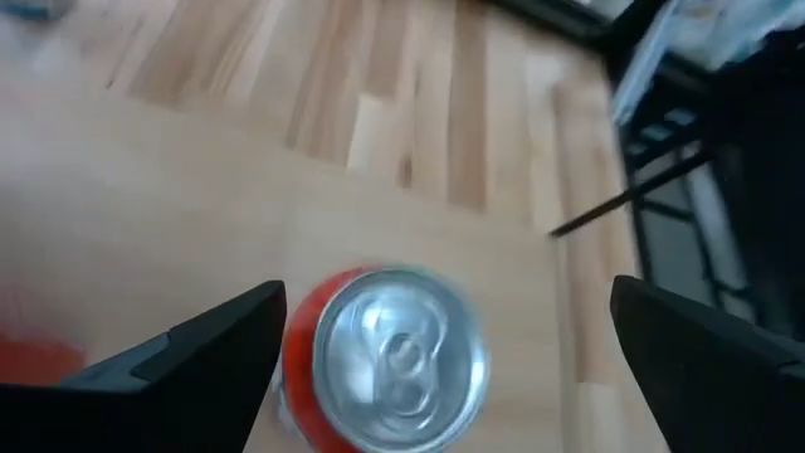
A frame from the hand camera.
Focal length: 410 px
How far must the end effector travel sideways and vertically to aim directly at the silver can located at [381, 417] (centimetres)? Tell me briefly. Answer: Adjust 1.7 cm to the left and 3.4 cm down.
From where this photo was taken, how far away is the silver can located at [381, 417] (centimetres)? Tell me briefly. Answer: 11.5 cm or so.
